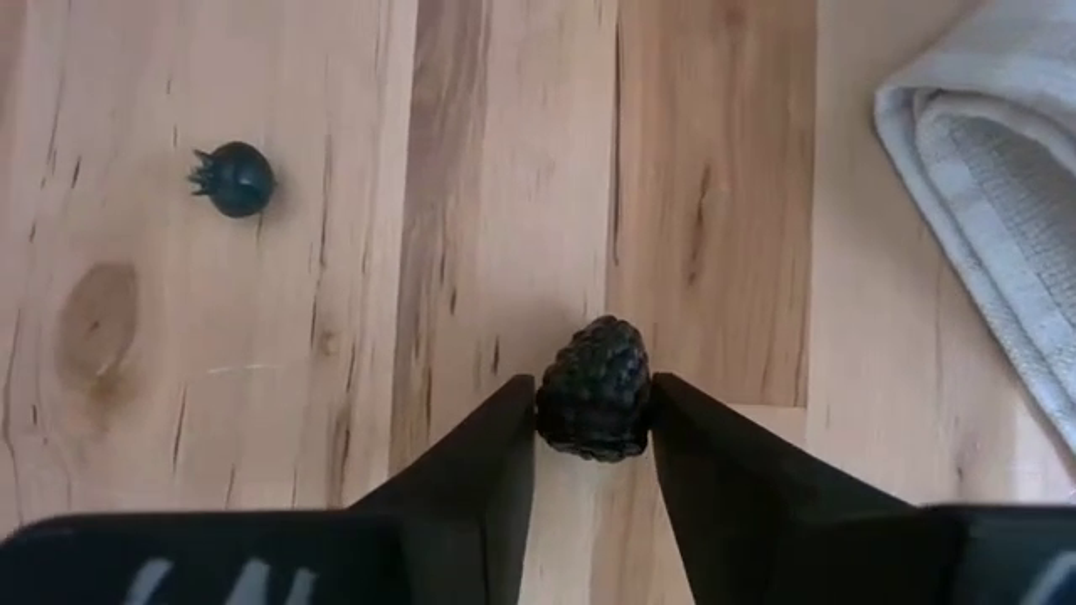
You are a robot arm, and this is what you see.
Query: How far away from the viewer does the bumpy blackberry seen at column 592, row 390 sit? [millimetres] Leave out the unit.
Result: 99
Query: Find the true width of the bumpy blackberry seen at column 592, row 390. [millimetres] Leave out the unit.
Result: 20
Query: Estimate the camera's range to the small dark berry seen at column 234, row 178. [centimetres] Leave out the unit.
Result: 11.1
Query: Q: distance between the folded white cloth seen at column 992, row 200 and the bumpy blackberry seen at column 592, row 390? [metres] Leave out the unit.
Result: 0.088
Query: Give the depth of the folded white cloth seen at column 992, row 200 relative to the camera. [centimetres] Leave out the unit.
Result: 10.7
